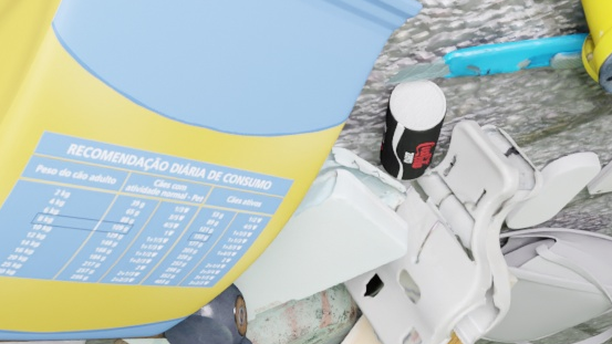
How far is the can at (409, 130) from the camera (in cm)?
57.4
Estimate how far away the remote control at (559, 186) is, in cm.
79.6
